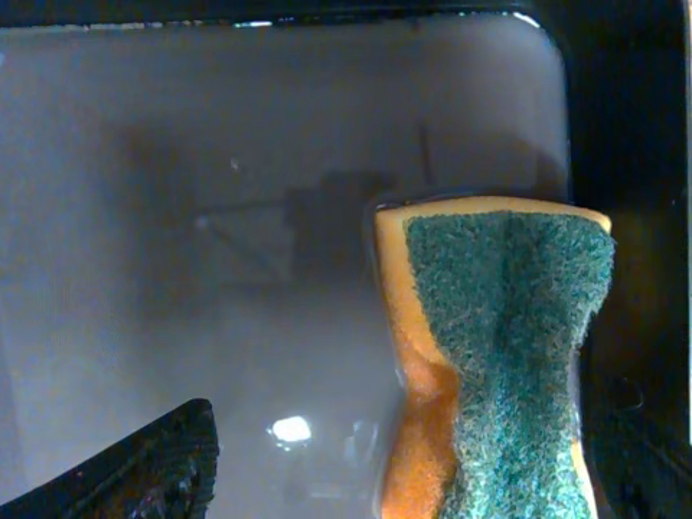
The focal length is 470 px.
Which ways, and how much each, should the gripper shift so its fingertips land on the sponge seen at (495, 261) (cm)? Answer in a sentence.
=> Head 2.1 cm to the right, 2.6 cm up and 2.4 cm forward.
